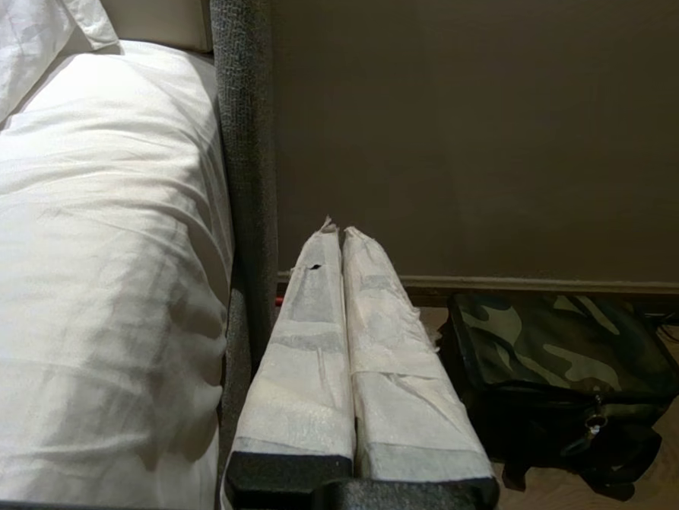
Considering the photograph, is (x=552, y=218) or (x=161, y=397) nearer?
(x=161, y=397)

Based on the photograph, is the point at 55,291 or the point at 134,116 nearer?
the point at 55,291

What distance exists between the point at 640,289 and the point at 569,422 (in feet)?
1.484

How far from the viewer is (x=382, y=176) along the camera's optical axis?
877mm

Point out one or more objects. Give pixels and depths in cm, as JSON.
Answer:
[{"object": "bed", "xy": [11, 292], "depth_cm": 25.1}, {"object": "grey headboard panel", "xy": [242, 141], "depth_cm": 51.7}]

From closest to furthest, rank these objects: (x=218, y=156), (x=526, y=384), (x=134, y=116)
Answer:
1. (x=134, y=116)
2. (x=218, y=156)
3. (x=526, y=384)

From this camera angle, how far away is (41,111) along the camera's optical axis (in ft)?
1.309

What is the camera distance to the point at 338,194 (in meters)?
0.897

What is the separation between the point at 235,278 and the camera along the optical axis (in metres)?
0.643

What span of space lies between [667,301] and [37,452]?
118.8 centimetres

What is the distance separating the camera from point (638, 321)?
83.8cm

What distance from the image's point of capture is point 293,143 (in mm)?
829

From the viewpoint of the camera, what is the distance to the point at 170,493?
1.054 feet

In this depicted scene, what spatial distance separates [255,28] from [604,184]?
27.32 inches

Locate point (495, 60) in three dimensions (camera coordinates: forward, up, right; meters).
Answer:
(0.756, 0.286, 0.225)

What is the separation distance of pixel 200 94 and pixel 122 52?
104 millimetres

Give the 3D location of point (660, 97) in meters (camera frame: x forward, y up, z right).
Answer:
(0.804, 0.239, 0.485)

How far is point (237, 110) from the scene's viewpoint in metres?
0.496
